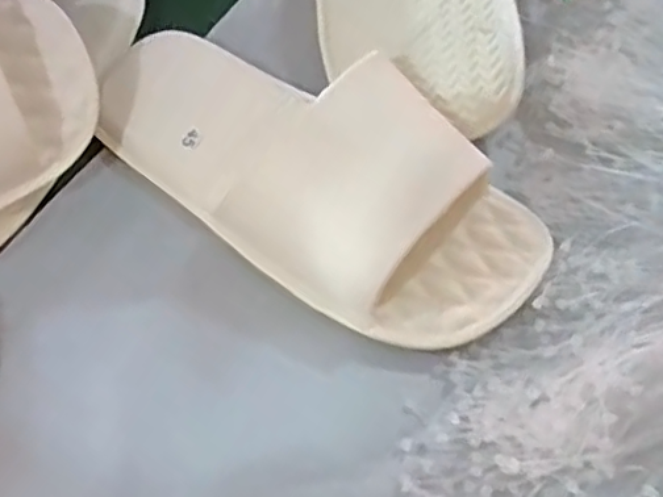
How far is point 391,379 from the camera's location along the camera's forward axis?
12.98 inches

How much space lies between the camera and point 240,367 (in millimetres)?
335

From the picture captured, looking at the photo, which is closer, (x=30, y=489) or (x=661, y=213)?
(x=30, y=489)

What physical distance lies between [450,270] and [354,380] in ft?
0.22

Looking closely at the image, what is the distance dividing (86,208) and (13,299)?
0.06 meters

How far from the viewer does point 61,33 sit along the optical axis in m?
0.37

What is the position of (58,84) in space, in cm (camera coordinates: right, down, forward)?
(-13.0, -7.8, 36.6)

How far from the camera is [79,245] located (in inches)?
14.56

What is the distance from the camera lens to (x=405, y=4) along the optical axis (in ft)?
1.34

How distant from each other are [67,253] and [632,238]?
0.865 feet

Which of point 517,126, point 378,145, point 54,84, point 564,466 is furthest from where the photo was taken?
point 517,126

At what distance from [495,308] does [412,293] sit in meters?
0.04

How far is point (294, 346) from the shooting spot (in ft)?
1.11

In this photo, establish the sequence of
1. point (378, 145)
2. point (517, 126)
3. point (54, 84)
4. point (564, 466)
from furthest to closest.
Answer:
point (517, 126) > point (54, 84) > point (378, 145) > point (564, 466)

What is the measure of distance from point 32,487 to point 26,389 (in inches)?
1.72

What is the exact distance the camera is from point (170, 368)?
33.4 centimetres

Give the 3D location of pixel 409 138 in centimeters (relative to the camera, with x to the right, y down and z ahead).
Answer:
(3.4, -4.7, 33.2)

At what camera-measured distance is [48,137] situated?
1.165 ft

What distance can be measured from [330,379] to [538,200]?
0.445 ft

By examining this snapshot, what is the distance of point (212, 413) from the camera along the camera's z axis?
1.058ft

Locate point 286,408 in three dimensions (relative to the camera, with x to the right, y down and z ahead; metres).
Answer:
(-0.019, 0.067, 0.323)

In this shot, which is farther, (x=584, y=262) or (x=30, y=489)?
(x=584, y=262)

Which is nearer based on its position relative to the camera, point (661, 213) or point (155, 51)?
point (661, 213)
